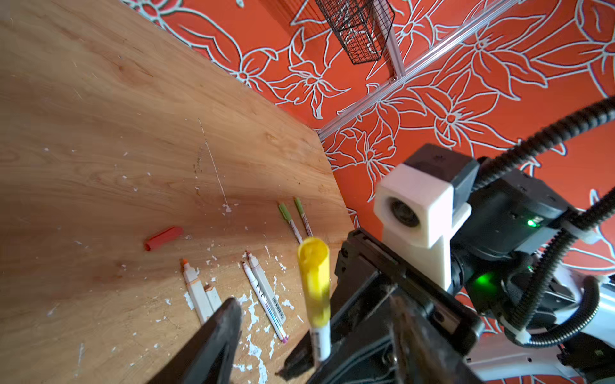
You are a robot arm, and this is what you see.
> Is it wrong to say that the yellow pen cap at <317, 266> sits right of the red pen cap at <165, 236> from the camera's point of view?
No.
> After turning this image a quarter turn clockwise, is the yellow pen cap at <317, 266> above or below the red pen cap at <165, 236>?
Below.
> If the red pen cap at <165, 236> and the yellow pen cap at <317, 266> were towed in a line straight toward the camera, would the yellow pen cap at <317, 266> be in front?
Yes.
